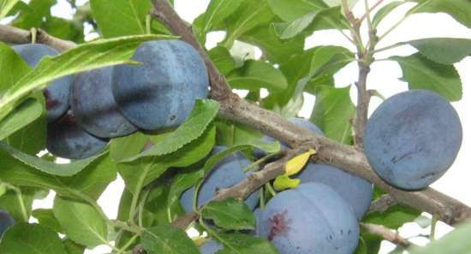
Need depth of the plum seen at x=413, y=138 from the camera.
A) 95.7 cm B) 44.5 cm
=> B) 44.5 cm
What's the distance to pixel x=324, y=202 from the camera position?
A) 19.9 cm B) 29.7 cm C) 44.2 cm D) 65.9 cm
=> C) 44.2 cm
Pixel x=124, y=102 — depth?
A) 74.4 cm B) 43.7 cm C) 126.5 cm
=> B) 43.7 cm
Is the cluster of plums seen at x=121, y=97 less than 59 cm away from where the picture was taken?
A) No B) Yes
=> B) Yes
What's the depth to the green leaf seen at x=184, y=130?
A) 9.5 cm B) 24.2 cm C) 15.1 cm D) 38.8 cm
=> D) 38.8 cm
